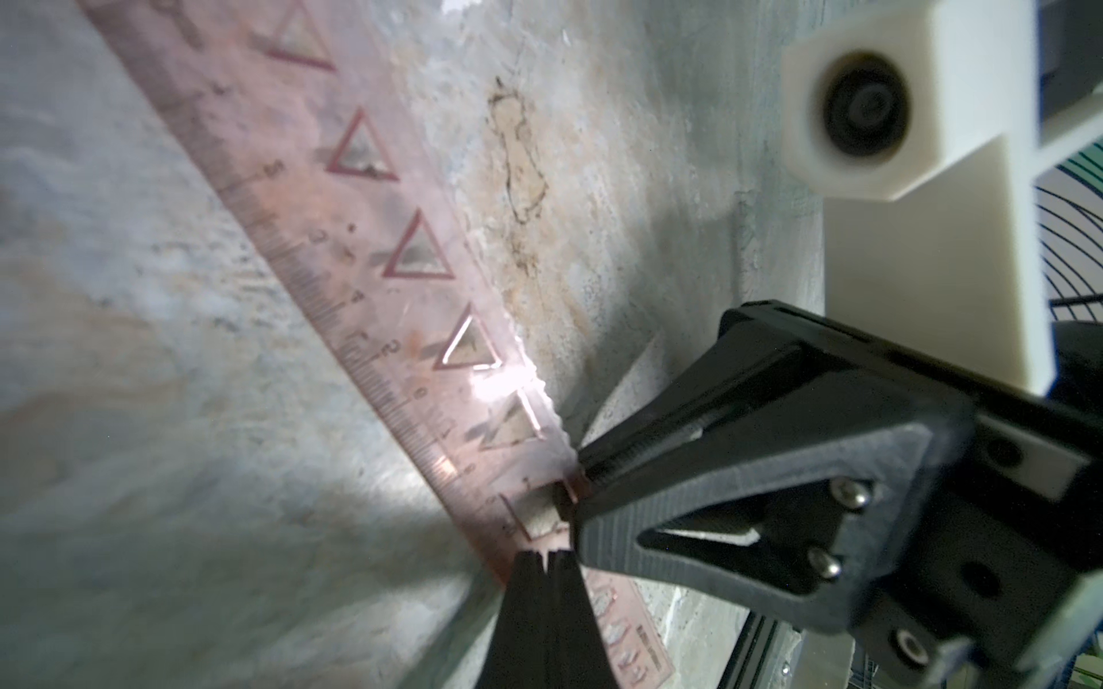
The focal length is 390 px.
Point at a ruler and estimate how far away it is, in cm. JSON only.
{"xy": [266, 84], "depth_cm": 5.8}
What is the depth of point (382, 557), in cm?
7.5
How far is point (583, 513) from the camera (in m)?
0.096
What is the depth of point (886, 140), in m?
0.079
